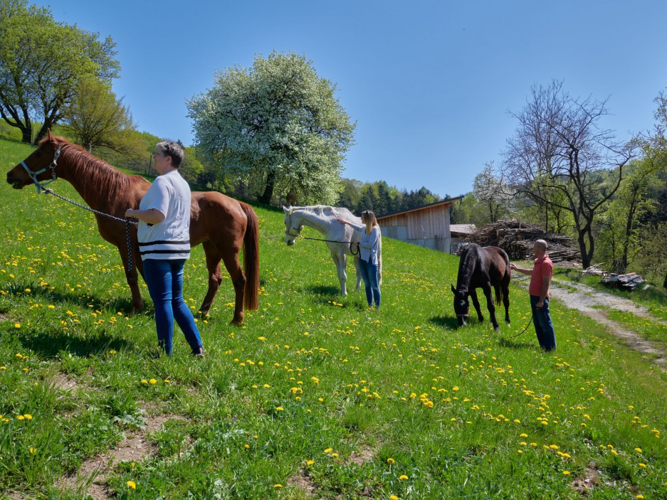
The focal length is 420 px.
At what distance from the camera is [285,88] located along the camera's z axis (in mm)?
35418

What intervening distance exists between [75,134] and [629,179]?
56.0 metres

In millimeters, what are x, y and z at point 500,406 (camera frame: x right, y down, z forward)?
(2187, 2072, 5636)

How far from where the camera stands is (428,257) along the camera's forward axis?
2746 cm

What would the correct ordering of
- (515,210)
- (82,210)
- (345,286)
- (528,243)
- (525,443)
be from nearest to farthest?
(525,443) → (345,286) → (82,210) → (528,243) → (515,210)

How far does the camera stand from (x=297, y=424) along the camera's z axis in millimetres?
4015

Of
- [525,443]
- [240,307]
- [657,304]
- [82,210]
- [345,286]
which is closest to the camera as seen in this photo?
[525,443]

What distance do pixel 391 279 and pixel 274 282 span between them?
6529 mm

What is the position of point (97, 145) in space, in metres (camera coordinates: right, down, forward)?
(-24.86, -11.02, 42.42)

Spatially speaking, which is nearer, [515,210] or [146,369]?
[146,369]

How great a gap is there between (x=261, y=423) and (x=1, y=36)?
52.1 m

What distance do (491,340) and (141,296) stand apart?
734 centimetres

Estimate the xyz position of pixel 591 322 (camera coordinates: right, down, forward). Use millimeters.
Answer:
(10533, 2981, 17737)

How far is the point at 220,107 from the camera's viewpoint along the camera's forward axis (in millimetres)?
35077

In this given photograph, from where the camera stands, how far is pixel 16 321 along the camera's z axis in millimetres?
4736

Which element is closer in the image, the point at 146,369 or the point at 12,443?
the point at 12,443

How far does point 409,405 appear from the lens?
5.14m

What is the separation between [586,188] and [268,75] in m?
31.9

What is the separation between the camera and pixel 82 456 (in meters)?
2.98

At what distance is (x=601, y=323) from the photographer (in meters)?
17.8

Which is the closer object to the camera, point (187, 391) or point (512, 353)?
point (187, 391)

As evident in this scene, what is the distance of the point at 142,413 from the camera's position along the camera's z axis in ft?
12.2

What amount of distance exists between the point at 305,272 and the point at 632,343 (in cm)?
1150
